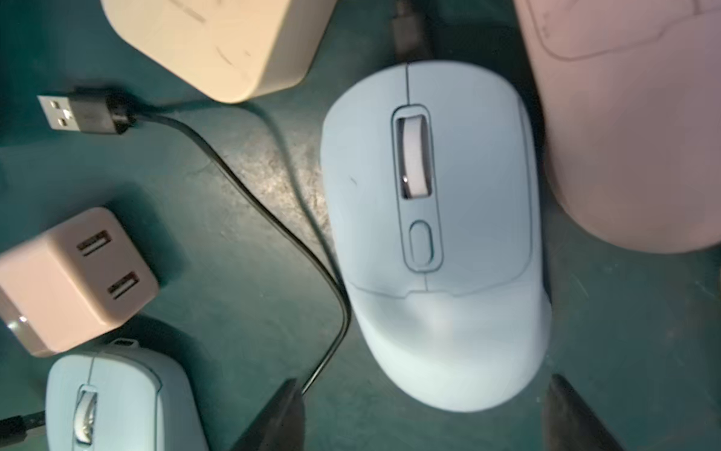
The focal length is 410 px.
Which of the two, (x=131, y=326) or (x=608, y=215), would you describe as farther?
(x=131, y=326)

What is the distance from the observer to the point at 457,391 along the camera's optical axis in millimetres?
113

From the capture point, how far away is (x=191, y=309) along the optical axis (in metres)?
0.186

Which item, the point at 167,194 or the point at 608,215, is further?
the point at 167,194

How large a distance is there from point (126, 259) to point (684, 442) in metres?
0.216

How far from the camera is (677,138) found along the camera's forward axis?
7.8 centimetres

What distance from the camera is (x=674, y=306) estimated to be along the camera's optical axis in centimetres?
12.1

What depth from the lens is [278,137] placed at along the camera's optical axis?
0.459 ft

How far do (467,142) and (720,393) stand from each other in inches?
4.96

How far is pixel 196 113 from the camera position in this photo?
146 mm

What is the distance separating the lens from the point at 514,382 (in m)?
0.111

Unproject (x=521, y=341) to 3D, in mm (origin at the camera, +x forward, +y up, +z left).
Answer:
(104, -28, -42)

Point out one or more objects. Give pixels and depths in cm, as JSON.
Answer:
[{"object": "black plug", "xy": [410, 34], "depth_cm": 10.6}, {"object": "big pink mouse", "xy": [668, 43], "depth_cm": 7.0}]

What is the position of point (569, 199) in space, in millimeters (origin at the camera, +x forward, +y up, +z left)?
(100, 6, -55)

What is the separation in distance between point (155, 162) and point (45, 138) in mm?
48

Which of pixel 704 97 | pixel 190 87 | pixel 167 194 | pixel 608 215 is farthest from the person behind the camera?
pixel 167 194

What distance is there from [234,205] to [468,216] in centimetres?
9.6

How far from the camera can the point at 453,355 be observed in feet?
0.350
